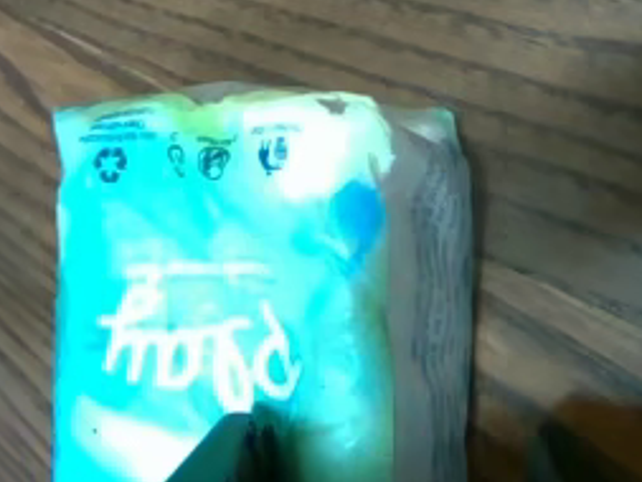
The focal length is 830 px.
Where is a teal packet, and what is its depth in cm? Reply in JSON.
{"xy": [265, 204], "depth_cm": 9.2}
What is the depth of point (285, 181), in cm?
9.1
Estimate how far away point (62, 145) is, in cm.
10.7
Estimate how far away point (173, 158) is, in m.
0.097
